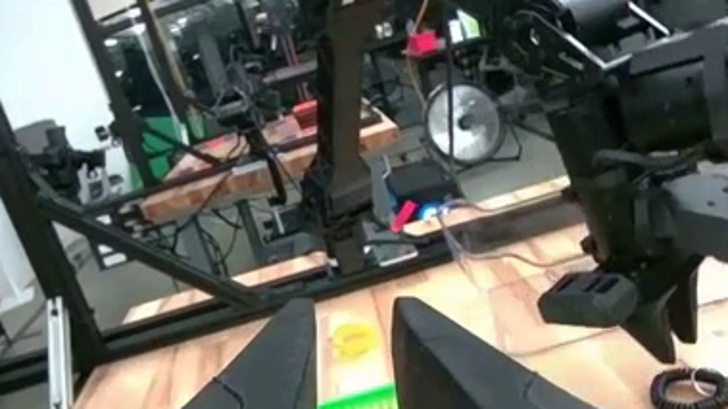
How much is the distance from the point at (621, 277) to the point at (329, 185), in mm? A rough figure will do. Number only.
382
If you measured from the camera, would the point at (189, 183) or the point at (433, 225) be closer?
point at (433, 225)
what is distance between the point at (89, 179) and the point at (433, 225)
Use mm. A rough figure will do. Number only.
1536
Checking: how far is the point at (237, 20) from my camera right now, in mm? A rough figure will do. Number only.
3959
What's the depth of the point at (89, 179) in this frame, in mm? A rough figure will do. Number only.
2014
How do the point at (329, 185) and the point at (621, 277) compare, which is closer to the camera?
point at (621, 277)
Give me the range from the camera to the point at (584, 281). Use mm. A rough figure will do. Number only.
437
